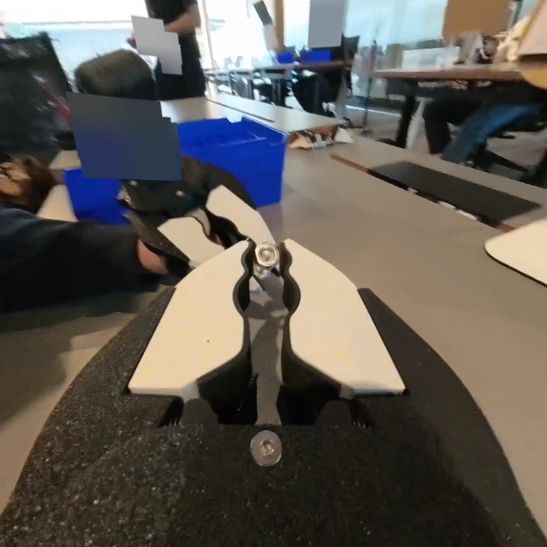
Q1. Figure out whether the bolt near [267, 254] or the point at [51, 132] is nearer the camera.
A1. Should be the bolt near [267, 254].

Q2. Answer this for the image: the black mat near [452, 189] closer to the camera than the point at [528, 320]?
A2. nope

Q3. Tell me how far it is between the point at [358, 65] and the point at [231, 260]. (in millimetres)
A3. Roughly 6052 mm in a straight line.

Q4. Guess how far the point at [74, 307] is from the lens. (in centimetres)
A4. 26.4 cm or so.

